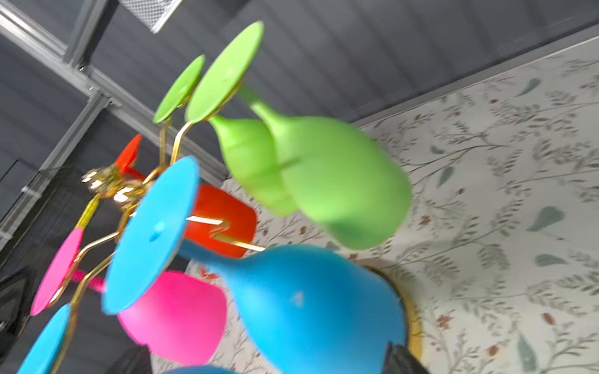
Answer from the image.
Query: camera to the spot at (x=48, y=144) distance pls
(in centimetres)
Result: 69.3
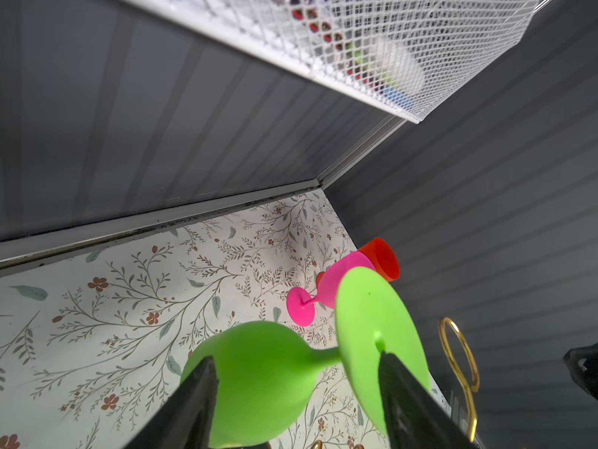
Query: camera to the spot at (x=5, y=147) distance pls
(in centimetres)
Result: 20.2
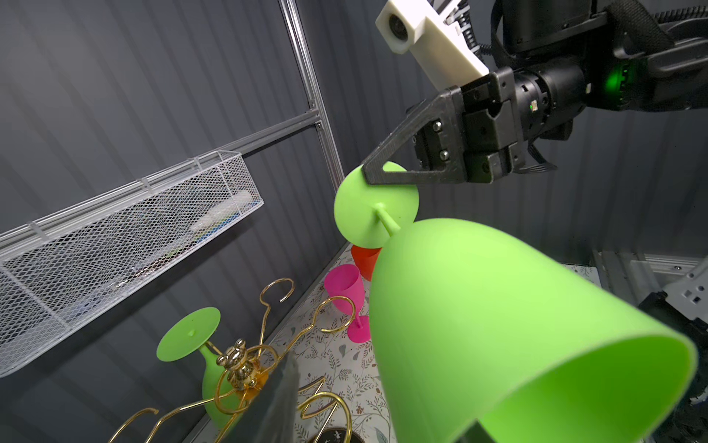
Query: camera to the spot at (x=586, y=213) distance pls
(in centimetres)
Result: 59.7
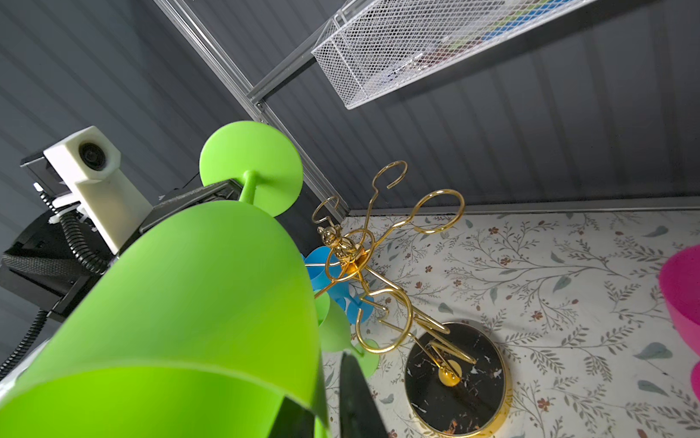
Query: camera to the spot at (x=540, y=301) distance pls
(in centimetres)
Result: 47.2
